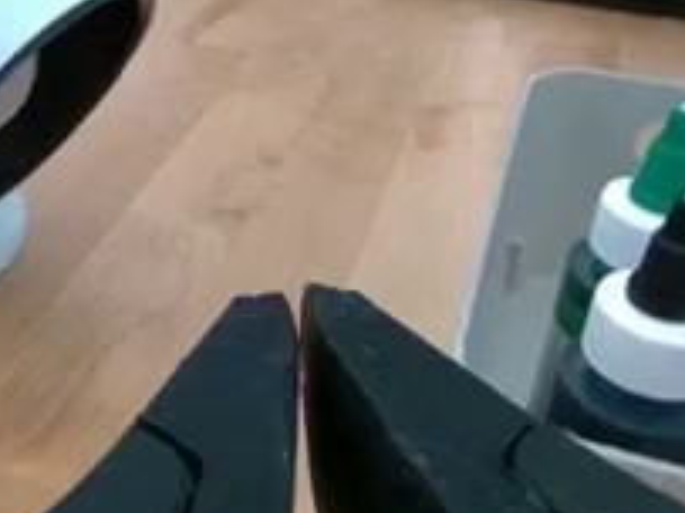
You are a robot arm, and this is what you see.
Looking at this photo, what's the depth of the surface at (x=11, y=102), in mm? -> The camera is 359 mm from the surface at (x=11, y=102).
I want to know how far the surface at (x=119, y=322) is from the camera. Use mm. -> The surface at (x=119, y=322) sits about 379 mm away.
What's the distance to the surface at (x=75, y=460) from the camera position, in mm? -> It's 324 mm away.
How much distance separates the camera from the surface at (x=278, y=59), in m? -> I'd say 0.583 m.
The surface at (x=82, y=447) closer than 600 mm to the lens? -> yes
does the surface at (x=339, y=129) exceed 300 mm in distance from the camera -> yes
